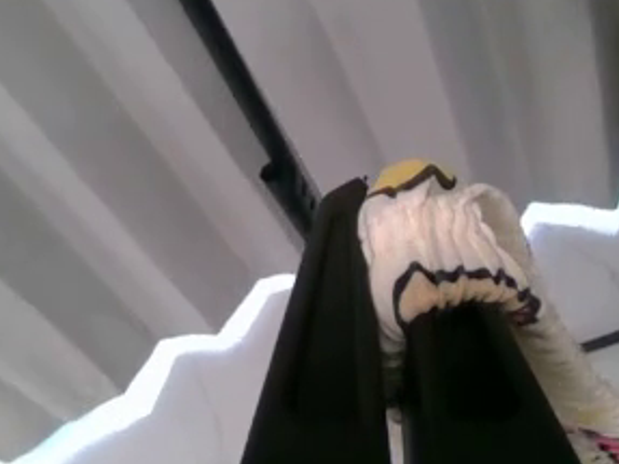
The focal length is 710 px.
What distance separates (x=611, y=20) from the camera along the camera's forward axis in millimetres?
1075

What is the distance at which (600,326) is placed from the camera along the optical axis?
1169 millimetres

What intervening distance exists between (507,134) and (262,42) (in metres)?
0.481

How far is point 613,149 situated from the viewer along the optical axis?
1296 millimetres

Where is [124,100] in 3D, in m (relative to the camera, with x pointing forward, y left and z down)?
(1.095, 0.289, -0.206)

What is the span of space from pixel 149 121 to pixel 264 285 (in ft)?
1.444

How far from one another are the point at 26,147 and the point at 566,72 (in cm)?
88.2

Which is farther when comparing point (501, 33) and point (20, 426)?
point (20, 426)

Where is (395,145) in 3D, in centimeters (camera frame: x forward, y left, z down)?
(122.4, -15.1, -15.1)

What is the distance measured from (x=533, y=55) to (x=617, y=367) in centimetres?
51.8

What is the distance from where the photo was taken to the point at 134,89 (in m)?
1.082

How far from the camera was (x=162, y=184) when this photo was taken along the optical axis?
1.247m

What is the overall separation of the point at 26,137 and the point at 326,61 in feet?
1.596

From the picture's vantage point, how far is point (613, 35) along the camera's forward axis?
43.23 inches

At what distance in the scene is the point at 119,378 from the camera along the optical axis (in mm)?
1416

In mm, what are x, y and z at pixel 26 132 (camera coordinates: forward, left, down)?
(1104, 444, -157)

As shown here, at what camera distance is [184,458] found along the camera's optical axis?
1.275 meters

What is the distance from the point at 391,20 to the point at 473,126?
0.910 ft

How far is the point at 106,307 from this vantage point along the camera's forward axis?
4.776 feet
